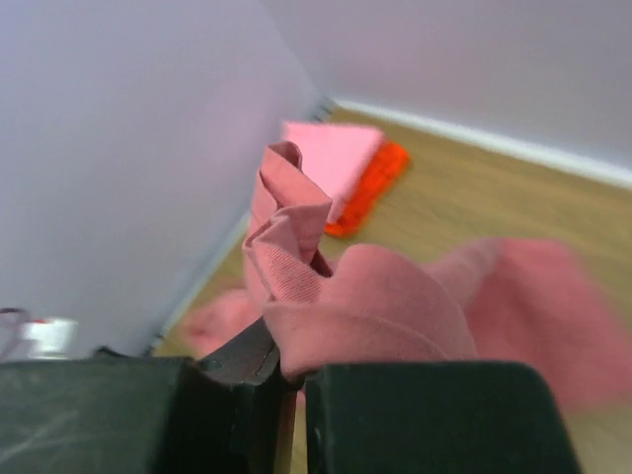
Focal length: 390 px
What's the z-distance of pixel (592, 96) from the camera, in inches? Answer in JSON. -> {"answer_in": 18.3}
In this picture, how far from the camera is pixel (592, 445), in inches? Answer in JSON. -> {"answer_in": 16.5}
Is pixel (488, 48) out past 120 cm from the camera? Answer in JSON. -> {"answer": false}
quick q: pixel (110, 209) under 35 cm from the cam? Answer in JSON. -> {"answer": false}
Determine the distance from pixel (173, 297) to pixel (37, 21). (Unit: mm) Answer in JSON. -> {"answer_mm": 554}
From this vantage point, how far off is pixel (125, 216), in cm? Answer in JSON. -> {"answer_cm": 73.2}
